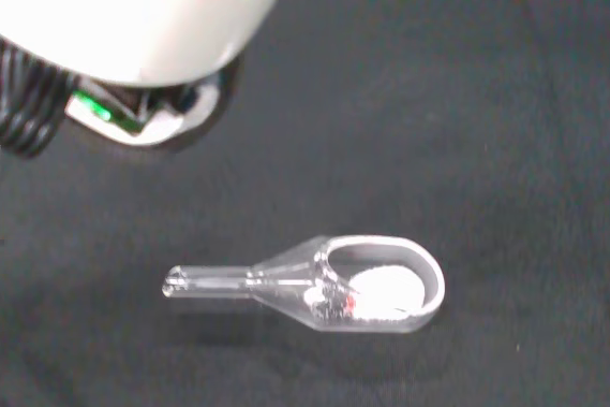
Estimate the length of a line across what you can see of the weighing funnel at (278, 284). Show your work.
Real size ≈ 11.2 cm
Opposite edges: (162, 284), (445, 284)
Size in the image = 445 − 162 = 283 px
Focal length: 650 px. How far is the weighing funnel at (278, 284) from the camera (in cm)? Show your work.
Distance from the camera = focal length × real size / size in the image = 650 × 11.2 / 283 = 25.7 cm
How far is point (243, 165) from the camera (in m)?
0.307
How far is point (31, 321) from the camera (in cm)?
26.3
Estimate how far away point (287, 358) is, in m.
0.247
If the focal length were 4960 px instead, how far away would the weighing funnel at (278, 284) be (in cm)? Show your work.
Distance from the camera = focal length × real size / size in the image = 4960 × 11.2 / 283 = 196.3 cm
